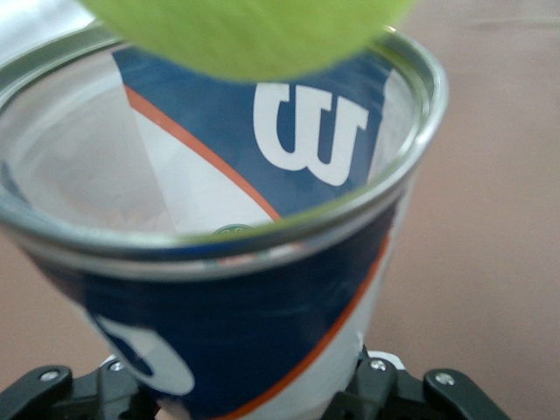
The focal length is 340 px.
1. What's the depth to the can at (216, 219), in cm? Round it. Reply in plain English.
From the lens, the can at (216, 219) is about 14 centimeters away.
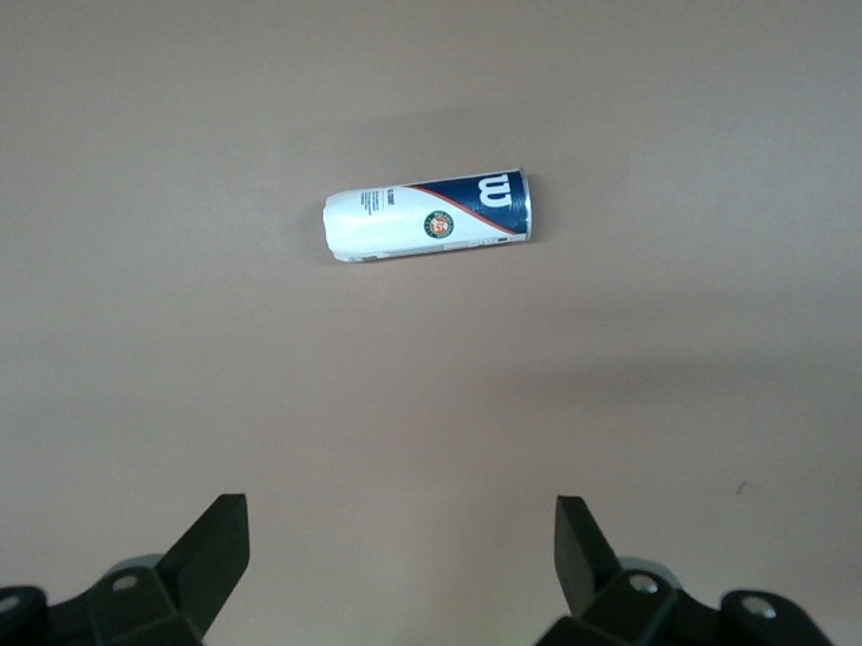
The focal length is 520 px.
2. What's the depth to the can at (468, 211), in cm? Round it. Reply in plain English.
From the lens, the can at (468, 211) is about 52 centimeters away.
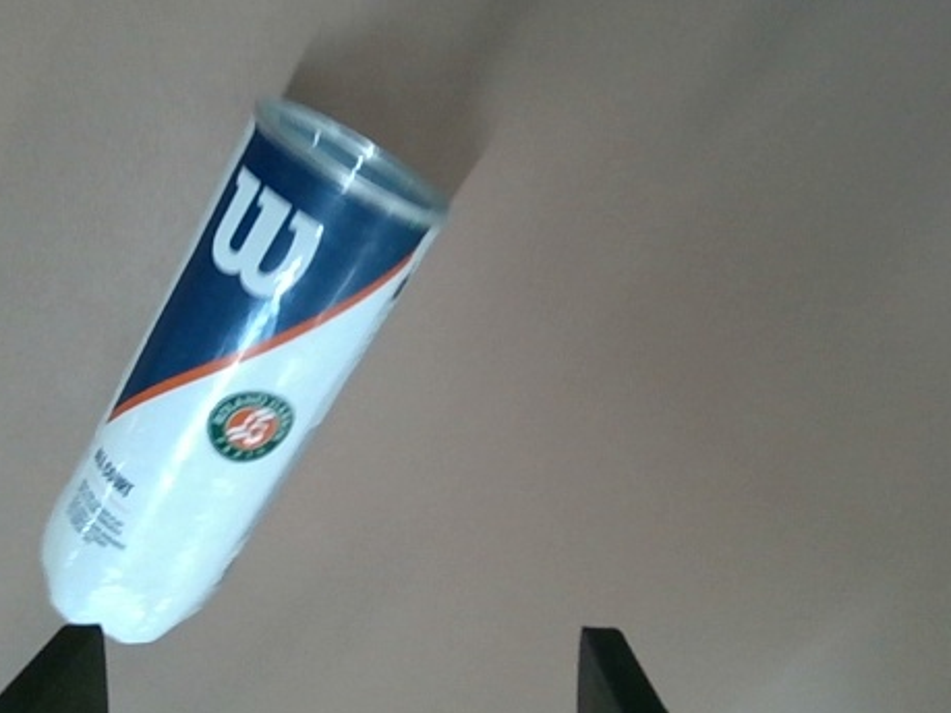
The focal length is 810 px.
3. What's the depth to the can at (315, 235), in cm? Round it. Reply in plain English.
From the lens, the can at (315, 235) is about 25 centimeters away.
